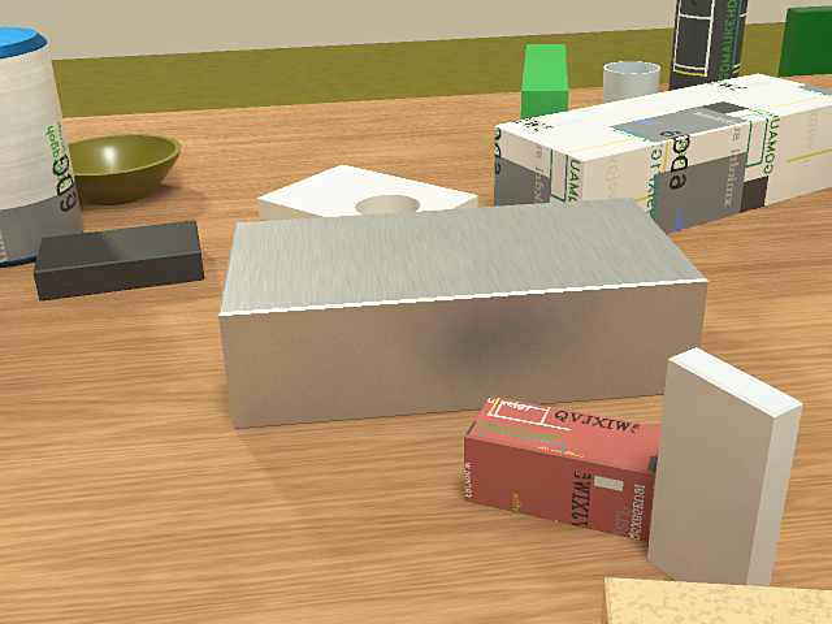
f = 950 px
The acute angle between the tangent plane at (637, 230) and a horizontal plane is 0°.
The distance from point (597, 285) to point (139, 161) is 37.2 cm.
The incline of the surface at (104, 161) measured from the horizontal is 48°.
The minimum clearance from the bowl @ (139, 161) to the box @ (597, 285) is 16.7 cm.
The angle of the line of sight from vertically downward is 63°.
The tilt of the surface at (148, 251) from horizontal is 2°.
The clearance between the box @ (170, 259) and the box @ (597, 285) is 5.4 cm.
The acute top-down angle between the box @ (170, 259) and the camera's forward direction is 76°.
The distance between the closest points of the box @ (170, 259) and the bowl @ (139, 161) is 6.3 cm.
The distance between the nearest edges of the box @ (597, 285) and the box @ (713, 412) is 8.3 cm.
